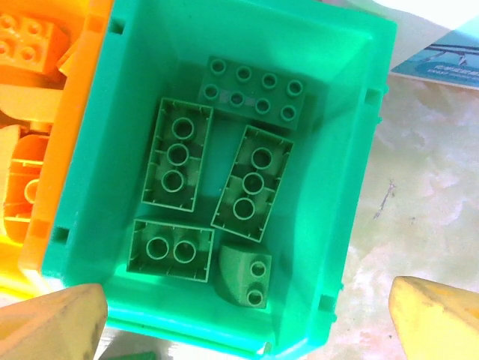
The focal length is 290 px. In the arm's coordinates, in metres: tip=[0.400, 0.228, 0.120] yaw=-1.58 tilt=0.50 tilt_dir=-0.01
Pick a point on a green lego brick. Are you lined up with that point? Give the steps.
Green lego brick: at (182, 131)
Where the gripper would land: (246, 252)
Error right in the image ≈ -0.037 m
Error up in the image ≈ 0.072 m
Image right, in the arm's axes = (cos(yaw), sin(yaw)) = (cos(-1.58), sin(-1.58)) = (-0.009, -1.000)
Image up, in the arm's axes = (-sin(yaw), cos(yaw)) = (1.000, -0.009)
Move = error right * image right + error up * image up = -0.037 * (-0.009, -1.000) + 0.072 * (1.000, -0.009) = (0.072, 0.036) m
Goal = tip + move = (0.400, 0.228) + (0.072, 0.036) = (0.472, 0.264) m
Distance to move = sqrt(0.072^2 + 0.036^2) = 0.080 m
Lined up (within 0.02 m)? 0.080 >= 0.02, so no
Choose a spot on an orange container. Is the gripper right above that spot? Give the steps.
Orange container: at (63, 20)
Where the gripper would land: (246, 252)
Error right in the image ≈ -0.107 m
Error up in the image ≈ 0.140 m
Image right, in the arm's axes = (cos(yaw), sin(yaw)) = (cos(-1.58), sin(-1.58)) = (-0.009, -1.000)
Image up, in the arm's axes = (-sin(yaw), cos(yaw)) = (1.000, -0.009)
Move = error right * image right + error up * image up = -0.107 * (-0.009, -1.000) + 0.140 * (1.000, -0.009) = (0.141, 0.106) m
Goal = tip + move = (0.400, 0.228) + (0.141, 0.106) = (0.541, 0.334) m
Distance to move = sqrt(0.141^2 + 0.106^2) = 0.176 m
Lined up (within 0.02 m)? 0.176 >= 0.02, so no
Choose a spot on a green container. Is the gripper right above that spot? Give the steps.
Green container: at (160, 44)
Where the gripper would land: (246, 252)
Error right in the image ≈ -0.044 m
Error up in the image ≈ 0.115 m
Image right, in the arm's axes = (cos(yaw), sin(yaw)) = (cos(-1.58), sin(-1.58)) = (-0.009, -1.000)
Image up, in the arm's axes = (-sin(yaw), cos(yaw)) = (1.000, -0.009)
Move = error right * image right + error up * image up = -0.044 * (-0.009, -1.000) + 0.115 * (1.000, -0.009) = (0.115, 0.043) m
Goal = tip + move = (0.400, 0.228) + (0.115, 0.043) = (0.515, 0.271) m
Distance to move = sqrt(0.115^2 + 0.043^2) = 0.123 m
Lined up (within 0.02 m)? 0.123 >= 0.02, so no
